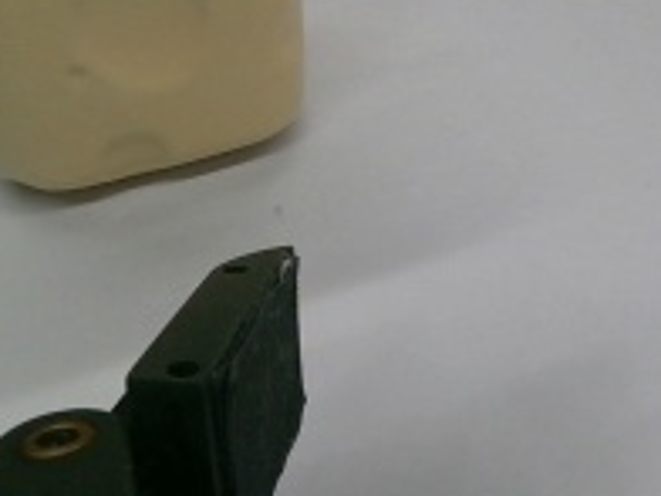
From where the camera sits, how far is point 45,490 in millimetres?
67

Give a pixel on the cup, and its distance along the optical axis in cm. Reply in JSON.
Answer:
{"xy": [96, 25], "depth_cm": 16.0}

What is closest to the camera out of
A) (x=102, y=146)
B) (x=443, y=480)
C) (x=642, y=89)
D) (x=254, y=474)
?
(x=254, y=474)

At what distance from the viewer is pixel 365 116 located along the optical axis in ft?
0.690

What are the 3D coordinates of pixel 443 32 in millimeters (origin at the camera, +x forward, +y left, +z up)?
(241, -38, 70)

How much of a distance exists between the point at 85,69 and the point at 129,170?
0.029 m

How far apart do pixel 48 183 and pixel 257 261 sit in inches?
3.83

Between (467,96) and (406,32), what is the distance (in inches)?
1.45

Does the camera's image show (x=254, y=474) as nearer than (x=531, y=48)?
Yes

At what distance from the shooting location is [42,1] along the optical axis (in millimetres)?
154

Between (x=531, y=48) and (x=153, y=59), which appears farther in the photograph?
(x=531, y=48)

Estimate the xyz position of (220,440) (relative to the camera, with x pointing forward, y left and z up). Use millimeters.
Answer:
(76, 11, -20)

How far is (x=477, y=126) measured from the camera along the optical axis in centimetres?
20.8

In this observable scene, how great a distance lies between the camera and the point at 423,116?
21.0 cm

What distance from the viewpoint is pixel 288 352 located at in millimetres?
102

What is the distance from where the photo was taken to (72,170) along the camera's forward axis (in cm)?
18.3

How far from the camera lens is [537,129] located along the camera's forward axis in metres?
0.207
